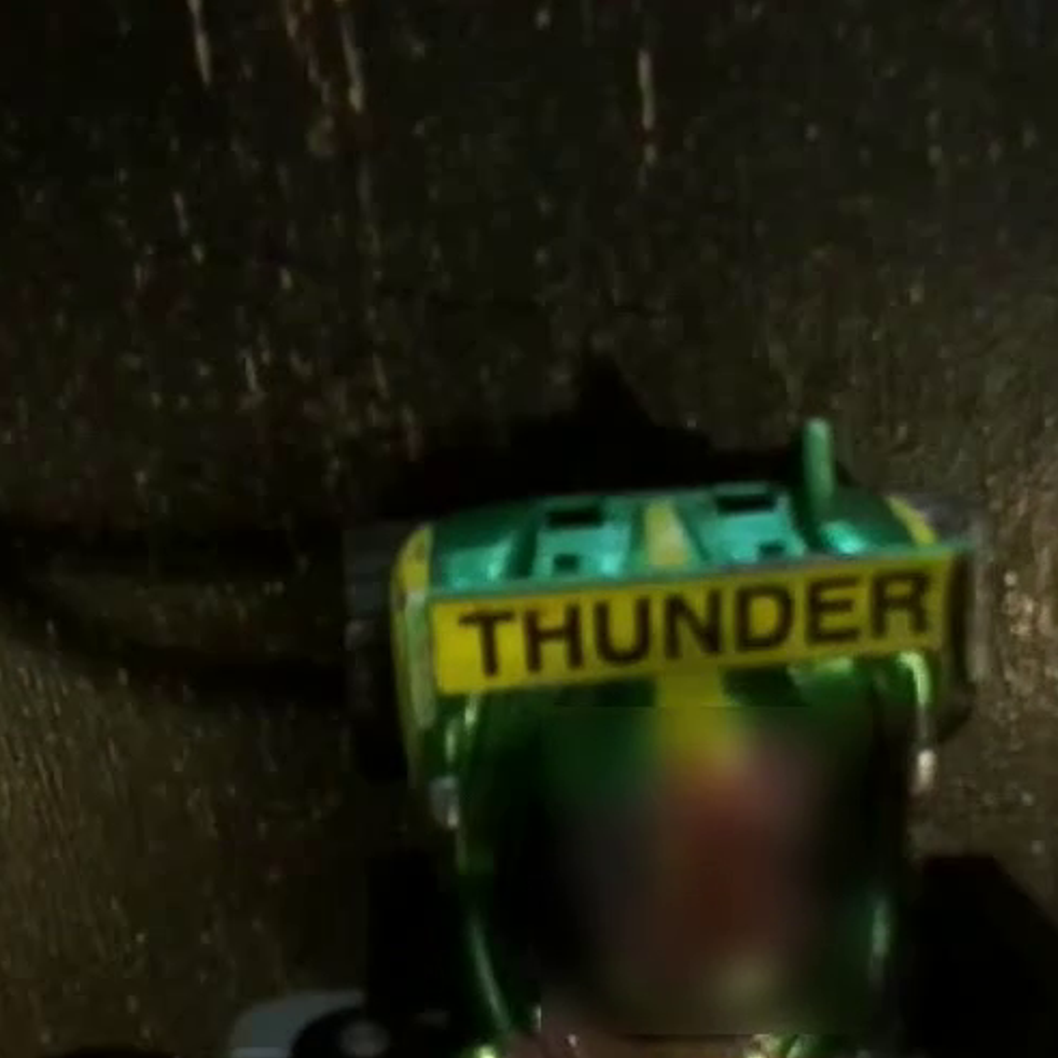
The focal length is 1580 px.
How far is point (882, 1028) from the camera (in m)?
0.160
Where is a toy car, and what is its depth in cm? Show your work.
Location: (681, 653)
Edges: (450, 872), (932, 763)
Span in the image = √((932 − 450)² + (872 − 763)²) = 494 px
Physical span ≈ 4.7 cm
Distance = focal length × physical span / span in the image = 1580 × 4.7 / 494 = 15.0 cm
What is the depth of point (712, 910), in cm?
15.0
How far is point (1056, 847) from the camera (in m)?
0.197
